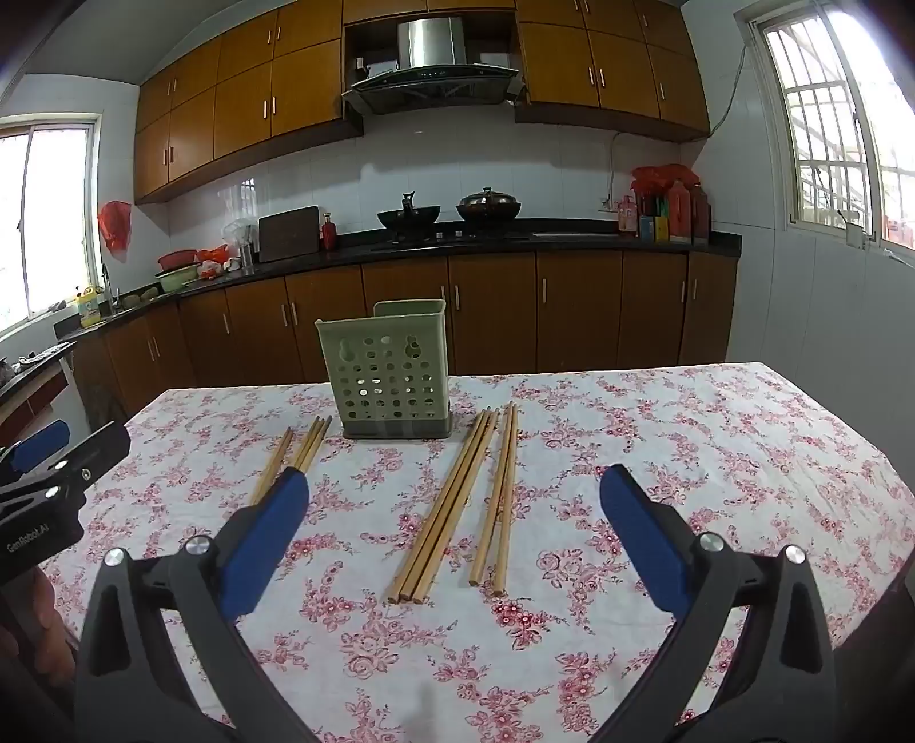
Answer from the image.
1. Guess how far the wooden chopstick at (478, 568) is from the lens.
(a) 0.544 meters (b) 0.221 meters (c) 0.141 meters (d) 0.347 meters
(b) 0.221 meters
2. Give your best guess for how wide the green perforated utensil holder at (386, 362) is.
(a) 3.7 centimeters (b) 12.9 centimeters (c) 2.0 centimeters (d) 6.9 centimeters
(b) 12.9 centimeters
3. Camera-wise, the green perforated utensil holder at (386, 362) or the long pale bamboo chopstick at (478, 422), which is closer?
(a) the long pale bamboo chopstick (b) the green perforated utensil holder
(b) the green perforated utensil holder
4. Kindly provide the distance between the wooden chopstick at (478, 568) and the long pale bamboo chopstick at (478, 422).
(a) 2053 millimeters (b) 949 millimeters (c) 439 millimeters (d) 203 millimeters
(d) 203 millimeters
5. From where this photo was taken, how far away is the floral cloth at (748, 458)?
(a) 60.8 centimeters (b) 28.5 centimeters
(b) 28.5 centimeters
